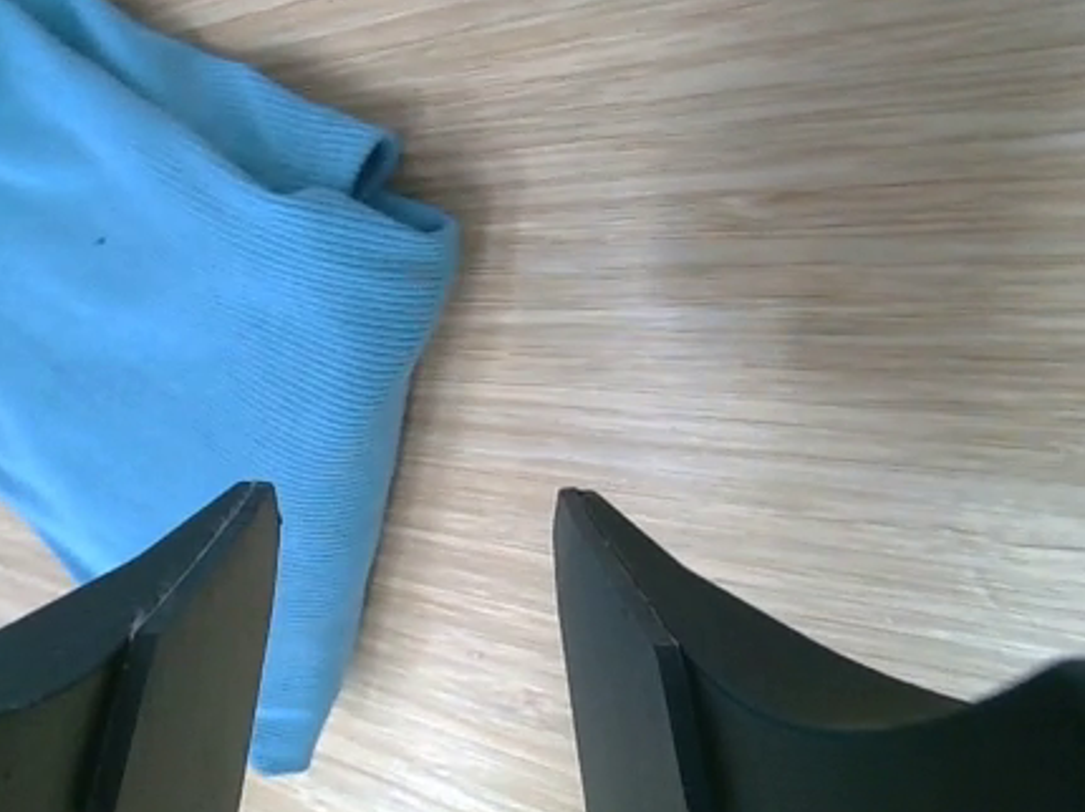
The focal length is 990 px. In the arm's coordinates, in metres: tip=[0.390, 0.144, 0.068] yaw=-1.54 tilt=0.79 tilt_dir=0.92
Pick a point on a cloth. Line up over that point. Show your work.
Cloth: pixel (180, 283)
Going straight down, the gripper lands at: (589, 390)
Gap right in the picture ~ -0.080 m
Gap up in the picture ~ 0.012 m
Picture right, in the arm's axes = (cos(yaw), sin(yaw)) = (cos(-1.54), sin(-1.54)) = (0.031, -1.000)
Picture up, in the arm's axes = (-sin(yaw), cos(yaw)) = (1.000, 0.031)
Move = gap right * picture right + gap up * picture up = -0.080 * (0.031, -1.000) + 0.012 * (1.000, 0.031) = (0.010, 0.080) m
New position = tip + move = (0.390, 0.144) + (0.010, 0.080) = (0.400, 0.224) m
Length of the move = sqrt(0.010**2 + 0.080**2) = 0.081 m
Lined up already (within 0.02 m)? 0.081 >= 0.02, so no
